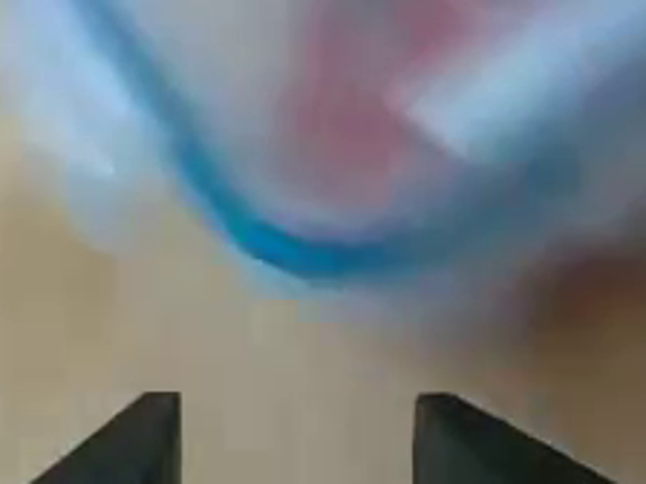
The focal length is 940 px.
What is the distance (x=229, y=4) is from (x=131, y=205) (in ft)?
0.225

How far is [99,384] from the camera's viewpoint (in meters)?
0.222

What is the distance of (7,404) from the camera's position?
0.740ft

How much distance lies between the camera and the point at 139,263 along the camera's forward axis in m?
0.237

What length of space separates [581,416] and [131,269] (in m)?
0.114

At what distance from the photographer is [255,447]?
8.01 inches

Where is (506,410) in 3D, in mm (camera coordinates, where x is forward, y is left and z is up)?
(195, -37, -34)

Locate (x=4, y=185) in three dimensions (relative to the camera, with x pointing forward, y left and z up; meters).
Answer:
(0.264, 0.093, 0.016)

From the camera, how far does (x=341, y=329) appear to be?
0.700 ft

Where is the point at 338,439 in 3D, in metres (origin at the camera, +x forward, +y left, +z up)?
(0.200, -0.003, -0.042)

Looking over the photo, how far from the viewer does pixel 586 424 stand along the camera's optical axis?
18.9cm

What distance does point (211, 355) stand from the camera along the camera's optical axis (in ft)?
0.715

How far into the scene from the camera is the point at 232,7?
27.2cm

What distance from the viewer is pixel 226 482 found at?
201 mm

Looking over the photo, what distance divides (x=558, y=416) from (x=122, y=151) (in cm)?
13.6

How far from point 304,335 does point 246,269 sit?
0.024 meters
